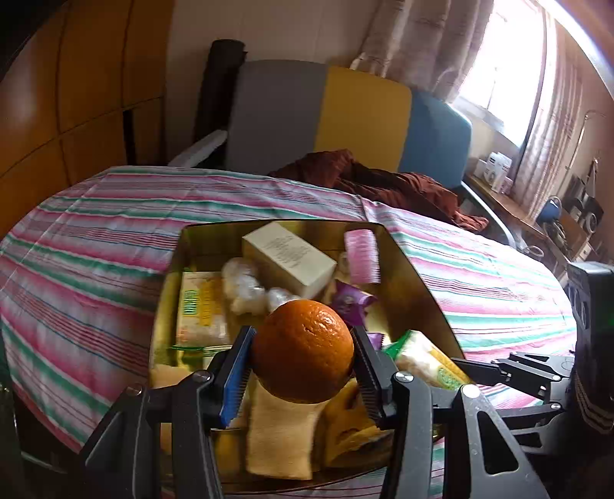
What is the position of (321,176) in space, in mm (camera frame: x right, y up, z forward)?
(49, 236, 579)

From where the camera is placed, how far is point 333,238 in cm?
33.1

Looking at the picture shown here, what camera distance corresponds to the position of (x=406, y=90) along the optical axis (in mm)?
743

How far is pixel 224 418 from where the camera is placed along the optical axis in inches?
2.43

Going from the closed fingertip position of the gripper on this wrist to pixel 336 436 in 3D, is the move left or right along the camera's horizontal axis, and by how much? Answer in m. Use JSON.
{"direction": "right", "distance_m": 0.025}

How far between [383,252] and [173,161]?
637 mm

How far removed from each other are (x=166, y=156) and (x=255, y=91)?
0.74 m

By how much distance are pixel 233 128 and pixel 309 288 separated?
3.045ft

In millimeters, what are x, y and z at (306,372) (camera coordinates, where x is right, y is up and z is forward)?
(2, -42, 89)

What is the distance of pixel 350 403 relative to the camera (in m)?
0.15

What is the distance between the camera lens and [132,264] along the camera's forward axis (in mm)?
274

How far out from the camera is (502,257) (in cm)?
47.6

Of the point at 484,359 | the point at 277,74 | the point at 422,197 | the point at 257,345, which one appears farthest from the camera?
the point at 277,74

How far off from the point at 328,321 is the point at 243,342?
0.04m

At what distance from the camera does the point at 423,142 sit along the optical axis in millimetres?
850

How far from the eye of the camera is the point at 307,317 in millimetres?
100

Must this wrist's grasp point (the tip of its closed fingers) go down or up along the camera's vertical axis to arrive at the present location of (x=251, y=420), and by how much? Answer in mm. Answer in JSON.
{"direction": "down", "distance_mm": 67}

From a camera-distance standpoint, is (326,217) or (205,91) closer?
(326,217)

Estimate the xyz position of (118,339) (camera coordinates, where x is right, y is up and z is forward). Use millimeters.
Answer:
(-205, -80, 195)

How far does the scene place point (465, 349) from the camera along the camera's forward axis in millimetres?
249

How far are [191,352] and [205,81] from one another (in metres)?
1.17

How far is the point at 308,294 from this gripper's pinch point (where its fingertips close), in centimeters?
11.1

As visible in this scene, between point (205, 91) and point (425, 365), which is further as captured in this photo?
point (205, 91)

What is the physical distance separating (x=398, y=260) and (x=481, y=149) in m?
1.51

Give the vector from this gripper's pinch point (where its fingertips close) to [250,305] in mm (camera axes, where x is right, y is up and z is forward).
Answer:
(-51, -3, 99)

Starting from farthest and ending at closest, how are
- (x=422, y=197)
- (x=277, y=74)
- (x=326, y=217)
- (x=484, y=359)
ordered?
(x=277, y=74) → (x=422, y=197) → (x=326, y=217) → (x=484, y=359)

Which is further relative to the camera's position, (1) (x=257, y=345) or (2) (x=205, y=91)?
(2) (x=205, y=91)
